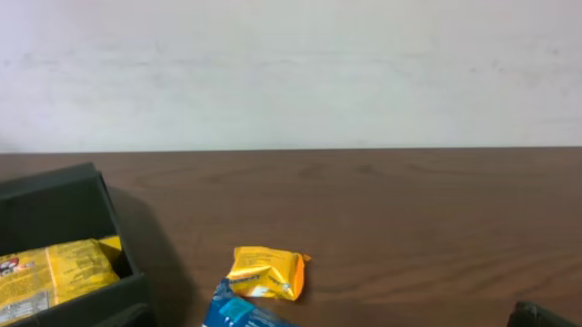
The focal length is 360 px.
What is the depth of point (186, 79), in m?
0.552
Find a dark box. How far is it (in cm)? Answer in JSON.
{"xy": [46, 210], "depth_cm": 33.7}
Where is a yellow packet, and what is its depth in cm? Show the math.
Pixel: (264, 276)
Opposite edges: (233, 268), (304, 279)
Size in the image = √((304 − 233)² + (279 − 268)²) = 72 px
True size ≈ 6.2 cm
Distance from the camera = focal length × true size / size in the image = 360 × 6.2 / 72 = 31.0 cm
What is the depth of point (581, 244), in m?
0.395
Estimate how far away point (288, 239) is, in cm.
39.8
